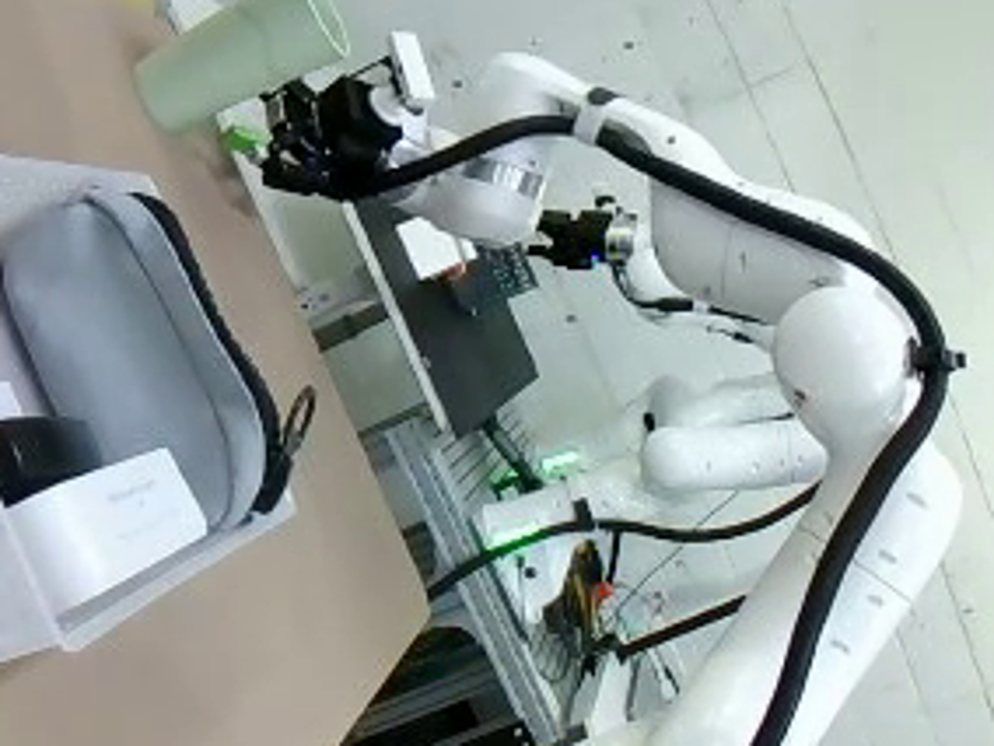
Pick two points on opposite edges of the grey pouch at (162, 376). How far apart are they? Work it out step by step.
True size ≈ 19.8 cm
Edges: (36, 215), (267, 510)
Size in pixels = √((267 - 36)² + (510 - 215)²) = 375 px
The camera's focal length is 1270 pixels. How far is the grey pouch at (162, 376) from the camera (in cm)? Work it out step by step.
Depth = focal length · true size / size in pixels = 1270 · 19.8 / 375 = 67.1 cm
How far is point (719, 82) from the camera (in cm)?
322.3
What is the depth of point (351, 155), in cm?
111.2
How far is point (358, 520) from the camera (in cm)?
105.5
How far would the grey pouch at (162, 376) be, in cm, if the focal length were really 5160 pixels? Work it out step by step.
Depth = focal length · true size / size in pixels = 5160 · 19.8 / 375 = 272.4 cm
